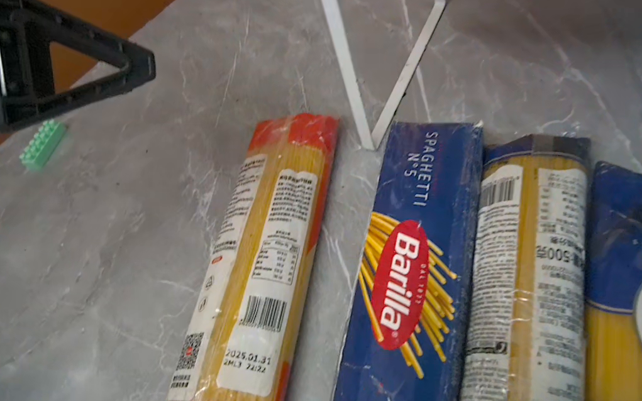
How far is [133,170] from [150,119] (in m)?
0.070

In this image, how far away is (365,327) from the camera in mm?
250

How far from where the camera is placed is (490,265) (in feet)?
0.846

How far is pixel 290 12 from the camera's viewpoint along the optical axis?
0.549m

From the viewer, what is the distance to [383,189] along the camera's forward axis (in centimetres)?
30.9

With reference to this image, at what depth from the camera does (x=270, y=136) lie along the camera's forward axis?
0.388 m

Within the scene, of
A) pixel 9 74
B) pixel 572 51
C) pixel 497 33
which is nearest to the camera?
pixel 9 74

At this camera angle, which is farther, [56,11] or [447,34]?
[447,34]

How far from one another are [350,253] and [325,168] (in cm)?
7.4

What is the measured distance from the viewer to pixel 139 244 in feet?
1.329

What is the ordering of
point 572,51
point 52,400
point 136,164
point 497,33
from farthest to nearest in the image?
1. point 136,164
2. point 497,33
3. point 572,51
4. point 52,400

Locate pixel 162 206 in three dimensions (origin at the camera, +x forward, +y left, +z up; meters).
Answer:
(0.423, 0.151, -0.006)

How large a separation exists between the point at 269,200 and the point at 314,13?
28.7cm

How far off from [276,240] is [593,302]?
0.686 ft

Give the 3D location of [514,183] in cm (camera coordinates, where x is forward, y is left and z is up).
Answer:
(28.2, -13.3, 1.1)

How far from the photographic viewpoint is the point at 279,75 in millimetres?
482

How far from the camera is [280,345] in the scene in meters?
0.281

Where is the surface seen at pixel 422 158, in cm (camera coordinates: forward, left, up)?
(31.3, -7.7, 2.9)

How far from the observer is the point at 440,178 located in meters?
0.299

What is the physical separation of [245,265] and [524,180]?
0.205 metres

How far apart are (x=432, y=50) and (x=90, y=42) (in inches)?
12.31

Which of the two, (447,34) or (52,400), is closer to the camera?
(52,400)

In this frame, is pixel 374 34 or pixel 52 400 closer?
pixel 52 400
